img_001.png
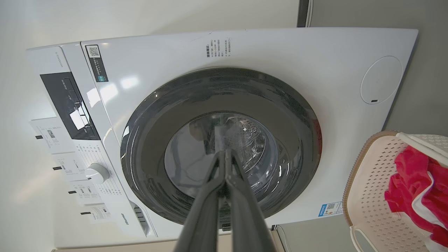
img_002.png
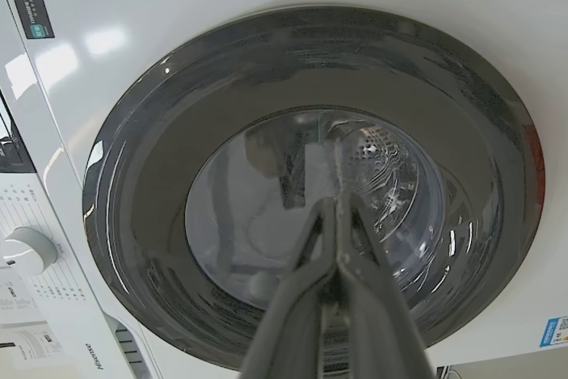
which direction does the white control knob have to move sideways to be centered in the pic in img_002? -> right
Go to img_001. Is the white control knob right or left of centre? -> left
